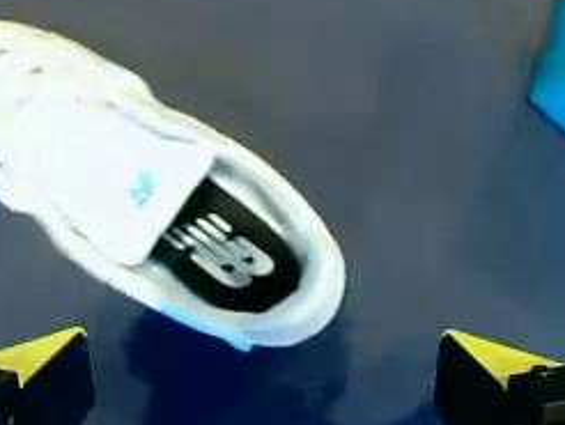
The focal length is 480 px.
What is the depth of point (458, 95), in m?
0.347
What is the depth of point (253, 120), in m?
0.321
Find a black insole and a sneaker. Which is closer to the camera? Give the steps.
Black insole: at (214, 249), depth ≈ 25.8 cm
Sneaker: at (102, 178), depth ≈ 20.6 cm
Comparison: 20.6 < 25.8
Answer: sneaker
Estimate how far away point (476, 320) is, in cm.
31.9
